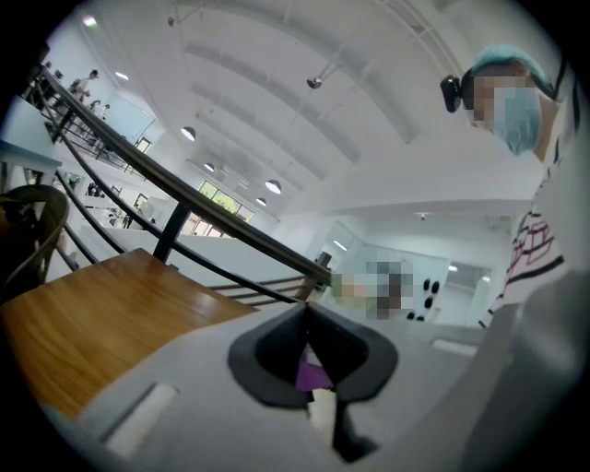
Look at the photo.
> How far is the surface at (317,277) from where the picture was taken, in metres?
0.80 meters
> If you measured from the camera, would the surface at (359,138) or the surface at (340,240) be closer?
the surface at (359,138)
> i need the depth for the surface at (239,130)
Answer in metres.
3.95 meters
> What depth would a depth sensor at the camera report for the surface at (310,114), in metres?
2.87 meters
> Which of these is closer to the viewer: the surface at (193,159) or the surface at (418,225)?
the surface at (418,225)
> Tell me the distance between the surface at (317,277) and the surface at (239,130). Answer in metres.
5.54 meters
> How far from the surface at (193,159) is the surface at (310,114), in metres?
4.97 meters
